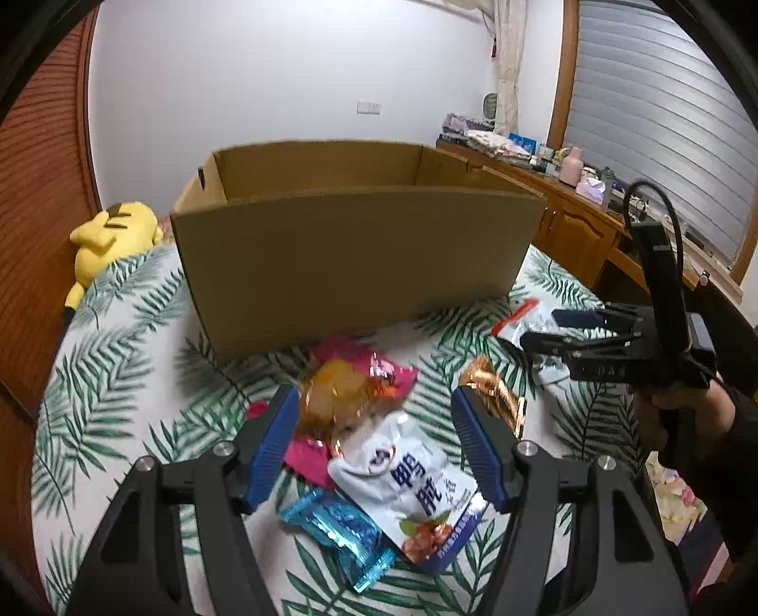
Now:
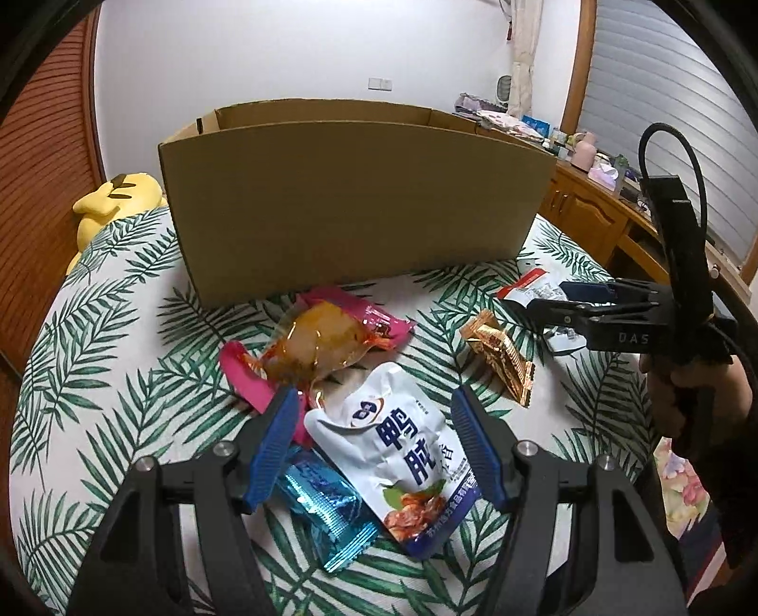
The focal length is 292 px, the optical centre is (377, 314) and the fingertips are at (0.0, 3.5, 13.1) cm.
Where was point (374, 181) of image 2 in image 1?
[377, 245]
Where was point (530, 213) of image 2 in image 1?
[521, 254]
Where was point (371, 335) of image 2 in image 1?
[378, 386]
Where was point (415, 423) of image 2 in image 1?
[423, 465]
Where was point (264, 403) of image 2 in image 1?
[289, 454]
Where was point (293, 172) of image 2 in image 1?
[302, 242]
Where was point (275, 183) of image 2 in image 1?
[286, 252]
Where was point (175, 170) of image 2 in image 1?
[189, 240]
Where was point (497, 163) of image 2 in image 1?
[489, 215]
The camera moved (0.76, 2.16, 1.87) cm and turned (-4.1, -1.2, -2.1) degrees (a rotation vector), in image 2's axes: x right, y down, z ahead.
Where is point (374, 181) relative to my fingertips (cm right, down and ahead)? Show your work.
Same point in image 1: (377, 245)
Lens distortion: too large to triangulate
Estimated depth ≈ 16.5 cm
Right of the camera ≈ -0.2 cm
Down from the camera ≈ -8.2 cm
Offset = (right, down, depth) - fingertips = (-0.2, -8.2, 16.5) - (0.0, 3.5, 13.1) = (-0.2, -11.7, 3.4) cm
Would the fingertips close on that exact spot? no
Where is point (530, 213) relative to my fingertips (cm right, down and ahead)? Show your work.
Same point in image 1: (521, 254)
Lens distortion: too large to triangulate
Estimated depth ≈ 24.3 cm
Right of the camera ≈ 15.0 cm
Down from the camera ≈ -9.9 cm
Offset = (right, down, depth) - fingertips = (15.0, -9.9, 24.3) - (0.0, 3.5, 13.1) = (15.0, -13.4, 11.2) cm
Would the fingertips close on that exact spot? no
